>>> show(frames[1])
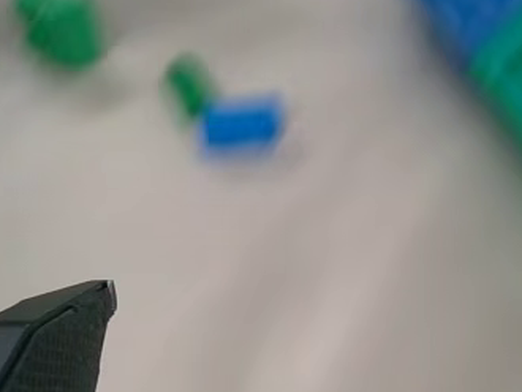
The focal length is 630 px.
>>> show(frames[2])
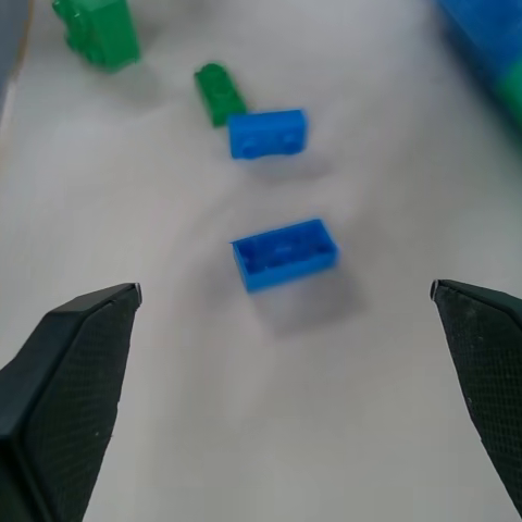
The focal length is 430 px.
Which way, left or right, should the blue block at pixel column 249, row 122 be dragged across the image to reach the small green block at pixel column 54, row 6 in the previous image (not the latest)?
left
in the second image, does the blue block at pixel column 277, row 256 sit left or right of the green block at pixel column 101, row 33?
right
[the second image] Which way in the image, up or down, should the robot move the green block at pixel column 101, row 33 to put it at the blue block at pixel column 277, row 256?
down
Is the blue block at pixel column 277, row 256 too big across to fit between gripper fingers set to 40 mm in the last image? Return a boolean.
false
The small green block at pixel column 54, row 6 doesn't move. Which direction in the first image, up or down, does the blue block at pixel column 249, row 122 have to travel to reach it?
up
